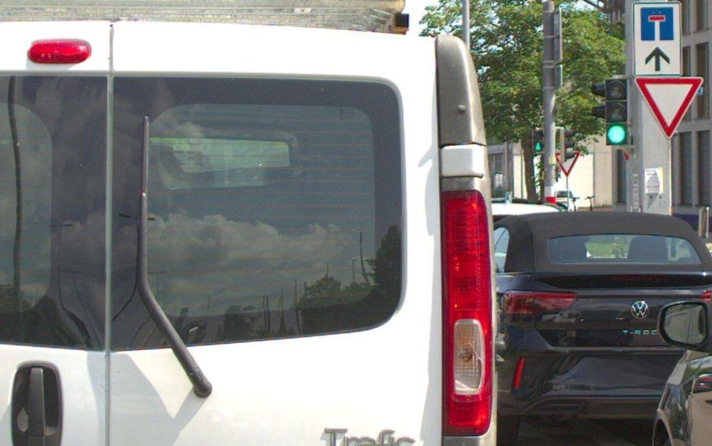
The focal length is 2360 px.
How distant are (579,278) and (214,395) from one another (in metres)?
9.83

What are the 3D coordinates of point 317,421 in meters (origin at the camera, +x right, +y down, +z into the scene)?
(-0.09, 0.44, 5.28)

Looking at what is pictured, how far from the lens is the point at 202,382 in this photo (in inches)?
203

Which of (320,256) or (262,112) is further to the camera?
(320,256)

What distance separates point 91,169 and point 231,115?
1.11ft

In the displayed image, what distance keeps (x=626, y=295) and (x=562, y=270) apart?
524mm

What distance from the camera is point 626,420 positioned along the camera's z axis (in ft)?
48.5

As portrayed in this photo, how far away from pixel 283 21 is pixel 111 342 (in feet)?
2.88

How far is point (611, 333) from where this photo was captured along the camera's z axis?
579 inches

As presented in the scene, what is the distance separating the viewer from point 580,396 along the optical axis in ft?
47.9

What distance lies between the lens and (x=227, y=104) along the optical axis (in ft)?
17.3

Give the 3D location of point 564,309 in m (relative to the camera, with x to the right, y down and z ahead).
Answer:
(1.28, 0.53, 14.67)

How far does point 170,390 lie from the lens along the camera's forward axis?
17.0ft

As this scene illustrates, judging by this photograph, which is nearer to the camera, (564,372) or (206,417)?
(206,417)

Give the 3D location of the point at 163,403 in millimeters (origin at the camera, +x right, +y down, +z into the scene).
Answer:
(-429, 398, 5229)

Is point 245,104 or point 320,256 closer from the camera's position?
point 245,104

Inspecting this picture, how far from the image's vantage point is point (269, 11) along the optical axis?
5.43 meters

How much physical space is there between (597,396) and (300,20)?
9.23 meters

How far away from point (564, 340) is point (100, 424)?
9.74 metres

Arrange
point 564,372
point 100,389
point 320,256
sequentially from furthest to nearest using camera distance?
1. point 564,372
2. point 320,256
3. point 100,389

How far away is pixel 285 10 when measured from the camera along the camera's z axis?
538 cm

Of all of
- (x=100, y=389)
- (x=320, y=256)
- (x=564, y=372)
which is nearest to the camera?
(x=100, y=389)

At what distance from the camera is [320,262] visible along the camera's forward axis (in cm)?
750
